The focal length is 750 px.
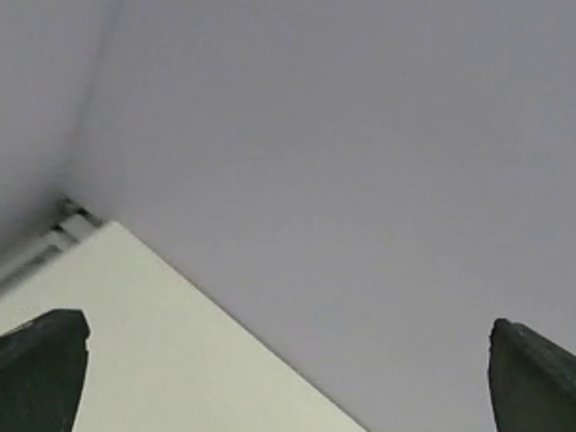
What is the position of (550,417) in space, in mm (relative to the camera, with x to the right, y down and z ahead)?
(39, 30, 109)

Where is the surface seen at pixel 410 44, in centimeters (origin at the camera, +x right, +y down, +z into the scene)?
(6.8, -9.5, 41.6)

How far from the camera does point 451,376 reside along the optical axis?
51.9 centimetres

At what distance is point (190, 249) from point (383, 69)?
24.1cm

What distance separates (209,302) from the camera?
2.006 feet

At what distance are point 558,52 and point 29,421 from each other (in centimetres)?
33.2

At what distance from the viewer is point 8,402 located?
0.372 feet

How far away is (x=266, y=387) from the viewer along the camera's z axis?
581 millimetres

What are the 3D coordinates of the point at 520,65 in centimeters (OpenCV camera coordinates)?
(12.1, -7.8, 38.8)

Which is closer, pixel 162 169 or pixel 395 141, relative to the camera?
pixel 395 141

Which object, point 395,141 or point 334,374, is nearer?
point 395,141

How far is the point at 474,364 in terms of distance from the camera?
0.502 metres

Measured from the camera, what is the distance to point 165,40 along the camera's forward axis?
508mm

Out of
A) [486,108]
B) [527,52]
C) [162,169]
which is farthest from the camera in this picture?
[162,169]

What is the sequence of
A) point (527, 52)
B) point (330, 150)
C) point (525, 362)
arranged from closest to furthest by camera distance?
point (525, 362), point (527, 52), point (330, 150)

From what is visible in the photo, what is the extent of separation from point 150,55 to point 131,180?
0.375 ft

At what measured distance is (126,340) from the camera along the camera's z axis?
1.832 feet

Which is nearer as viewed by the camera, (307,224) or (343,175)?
(343,175)

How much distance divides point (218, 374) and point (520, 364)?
1.525ft

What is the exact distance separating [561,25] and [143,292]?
1.215 ft

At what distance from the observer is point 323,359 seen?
581mm

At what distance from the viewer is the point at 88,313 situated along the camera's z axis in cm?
56.0

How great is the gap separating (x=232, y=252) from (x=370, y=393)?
15.3 centimetres
